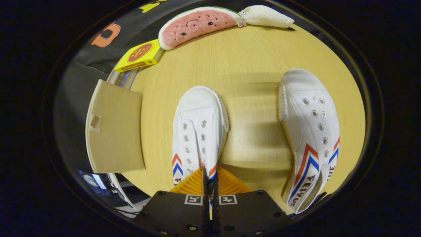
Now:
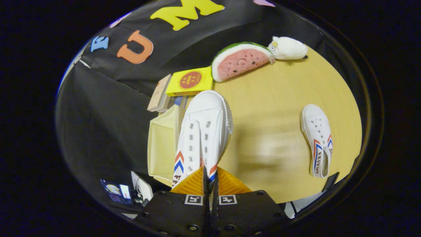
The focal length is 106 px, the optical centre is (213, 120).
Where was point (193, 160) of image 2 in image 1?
moved
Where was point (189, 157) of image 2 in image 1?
moved
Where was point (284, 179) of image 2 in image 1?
hidden
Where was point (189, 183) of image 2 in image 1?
on the gripper
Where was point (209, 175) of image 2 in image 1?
on the gripper
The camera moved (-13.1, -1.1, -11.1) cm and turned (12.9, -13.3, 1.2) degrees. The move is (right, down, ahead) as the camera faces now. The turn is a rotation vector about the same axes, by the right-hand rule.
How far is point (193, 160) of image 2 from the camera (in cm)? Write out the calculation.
Match in image 1: it moved, so can't triangulate
Depth by eye ~ 13.3 cm
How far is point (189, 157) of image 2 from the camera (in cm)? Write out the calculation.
Match in image 1: it moved, so can't triangulate
Depth by eye ~ 13.6 cm
